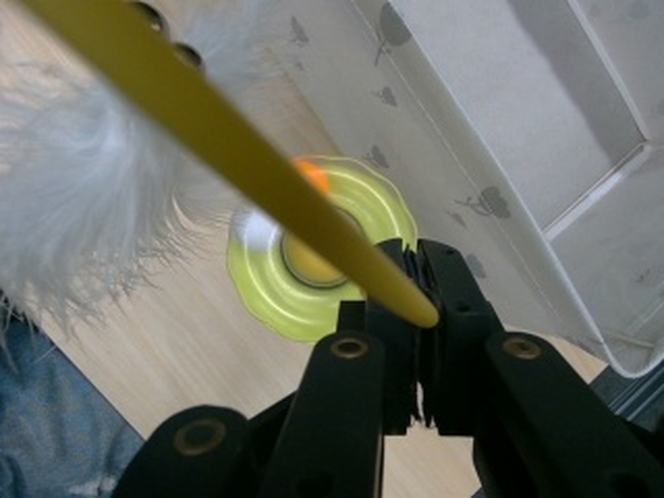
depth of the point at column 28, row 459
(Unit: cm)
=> ~37.3 cm
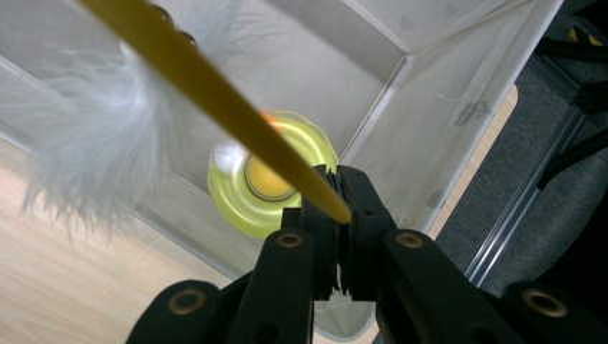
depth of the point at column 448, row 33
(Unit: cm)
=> ~30.3 cm
